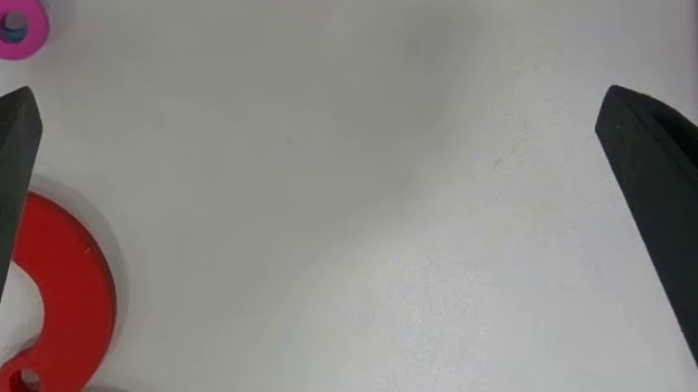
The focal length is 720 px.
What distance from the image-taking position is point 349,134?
8.45 inches

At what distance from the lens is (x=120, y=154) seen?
8.27 inches

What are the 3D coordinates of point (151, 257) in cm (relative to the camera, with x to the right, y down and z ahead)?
(-6.0, 1.9, 21.5)

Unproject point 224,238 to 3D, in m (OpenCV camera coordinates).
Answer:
(-0.038, 0.013, 0.216)

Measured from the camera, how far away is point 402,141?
21.6 centimetres

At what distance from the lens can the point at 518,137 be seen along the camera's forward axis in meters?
0.219

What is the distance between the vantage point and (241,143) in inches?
8.37

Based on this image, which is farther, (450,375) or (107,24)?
(450,375)

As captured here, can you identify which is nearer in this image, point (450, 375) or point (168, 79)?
point (168, 79)

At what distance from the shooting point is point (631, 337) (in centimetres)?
23.1

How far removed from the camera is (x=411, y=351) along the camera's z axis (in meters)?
0.226

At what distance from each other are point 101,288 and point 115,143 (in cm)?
4.3

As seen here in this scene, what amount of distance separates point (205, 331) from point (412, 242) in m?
0.068

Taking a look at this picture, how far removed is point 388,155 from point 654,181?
112 mm

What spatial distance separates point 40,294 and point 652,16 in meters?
0.197

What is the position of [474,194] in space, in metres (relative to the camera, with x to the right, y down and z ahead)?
(0.037, -0.001, 0.221)

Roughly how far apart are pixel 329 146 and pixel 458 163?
3.8 centimetres

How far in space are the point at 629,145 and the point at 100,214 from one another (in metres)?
0.152

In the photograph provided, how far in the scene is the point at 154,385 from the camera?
0.727ft

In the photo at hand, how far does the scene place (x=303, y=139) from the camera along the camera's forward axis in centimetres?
21.4
